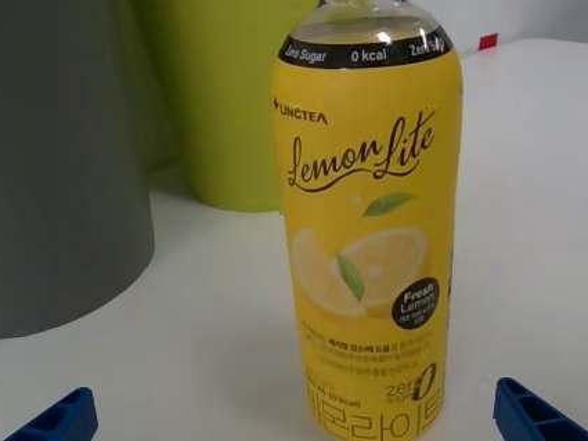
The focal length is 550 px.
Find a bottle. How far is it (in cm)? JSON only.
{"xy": [370, 199], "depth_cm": 16.8}
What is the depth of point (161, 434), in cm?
24.9
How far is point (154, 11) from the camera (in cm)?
36.0
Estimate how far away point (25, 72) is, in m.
0.256
